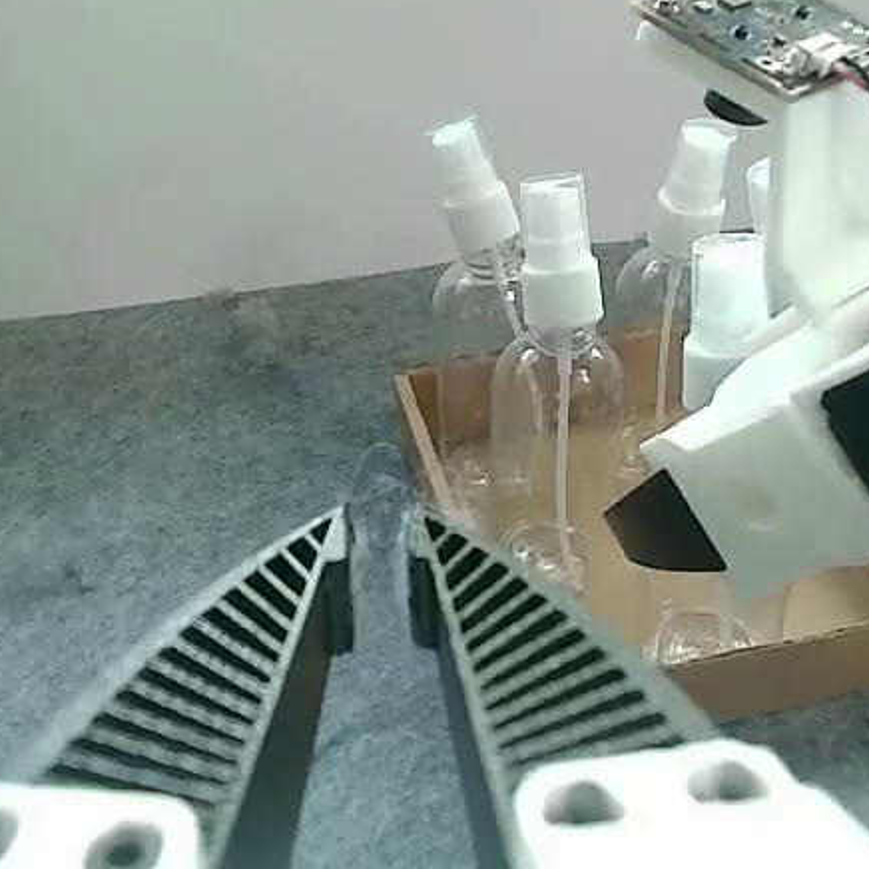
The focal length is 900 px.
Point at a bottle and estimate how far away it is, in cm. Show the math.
Location: (557, 389)
Edge pixels: (493, 382), (622, 382)
Apparent span = 622 - 493 = 129 px
Physical span ≈ 4.0 cm
Depth = focal length × physical span / apparent span = 900 × 4.0 / 129 = 27.9 cm
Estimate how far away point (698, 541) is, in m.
0.187
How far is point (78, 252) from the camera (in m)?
0.475
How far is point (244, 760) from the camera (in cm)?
8.6
